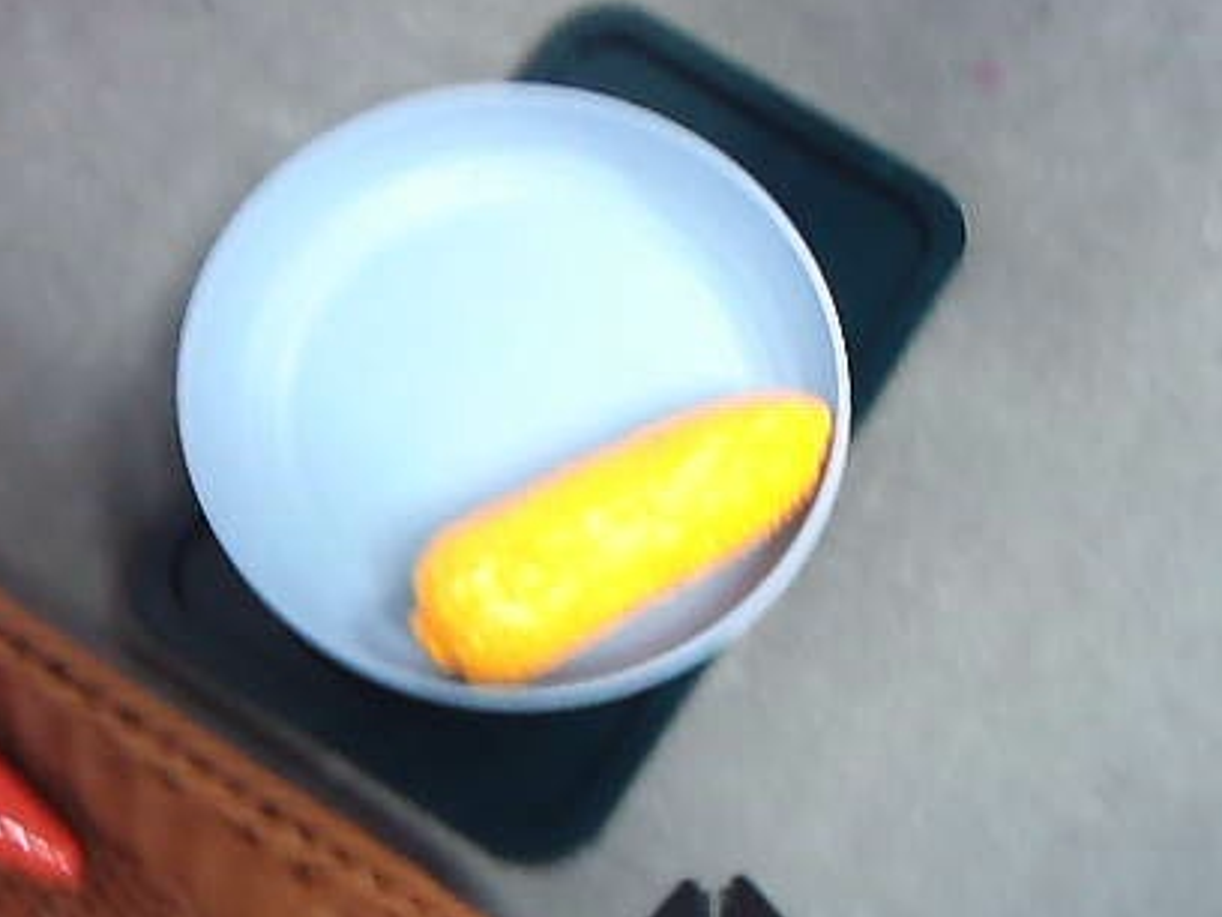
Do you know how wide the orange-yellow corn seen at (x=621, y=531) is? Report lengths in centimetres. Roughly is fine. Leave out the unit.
5
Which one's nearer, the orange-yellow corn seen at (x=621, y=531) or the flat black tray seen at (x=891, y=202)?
orange-yellow corn
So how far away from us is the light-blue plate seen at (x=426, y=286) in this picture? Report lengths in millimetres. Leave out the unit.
459
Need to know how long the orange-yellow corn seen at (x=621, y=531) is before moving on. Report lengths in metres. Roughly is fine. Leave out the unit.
0.14
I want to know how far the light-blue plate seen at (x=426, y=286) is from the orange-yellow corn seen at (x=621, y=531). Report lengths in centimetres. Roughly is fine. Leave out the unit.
13
